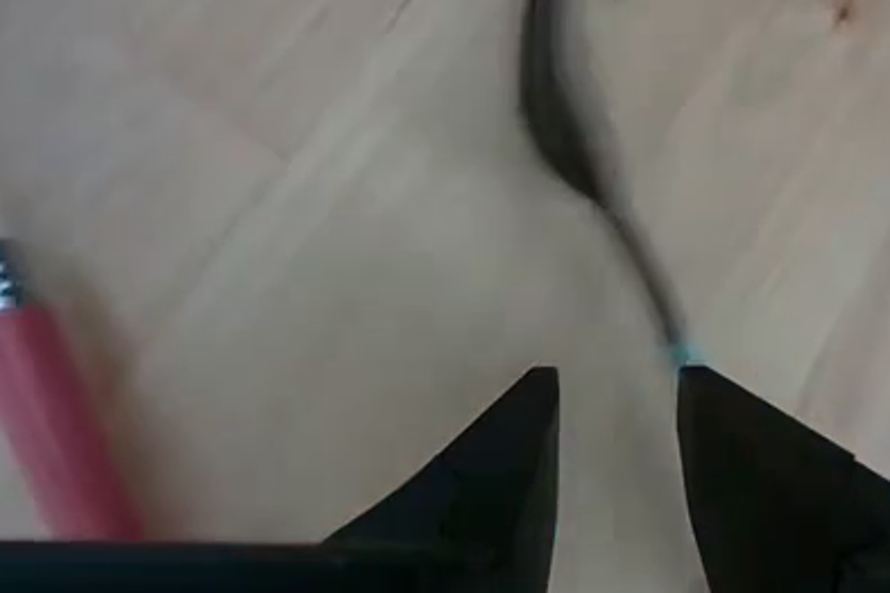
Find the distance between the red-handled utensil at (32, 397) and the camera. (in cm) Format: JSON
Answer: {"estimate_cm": 8.7}
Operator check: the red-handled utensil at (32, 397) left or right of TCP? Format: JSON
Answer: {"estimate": "left"}
